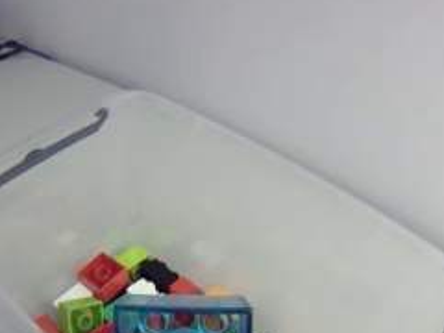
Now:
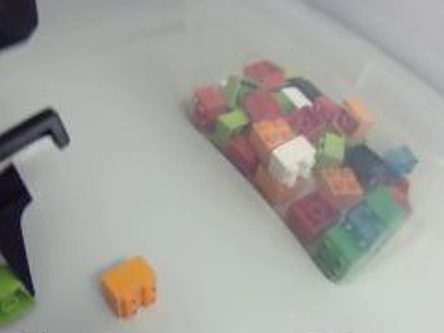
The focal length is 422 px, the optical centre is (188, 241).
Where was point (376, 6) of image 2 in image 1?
[219, 172]
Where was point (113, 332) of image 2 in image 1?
out of view
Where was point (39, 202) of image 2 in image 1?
out of view
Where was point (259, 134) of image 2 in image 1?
out of view
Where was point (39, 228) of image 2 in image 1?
out of view
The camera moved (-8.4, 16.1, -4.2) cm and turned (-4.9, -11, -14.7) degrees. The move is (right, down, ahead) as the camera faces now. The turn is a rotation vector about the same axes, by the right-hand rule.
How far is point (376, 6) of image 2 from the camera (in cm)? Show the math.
Match in image 1: (219, 172)
Lens distortion: too large to triangulate
Depth: about 32.0 cm
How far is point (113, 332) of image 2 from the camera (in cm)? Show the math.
Match in image 1: out of view, so can't triangulate
Depth: about 28.2 cm
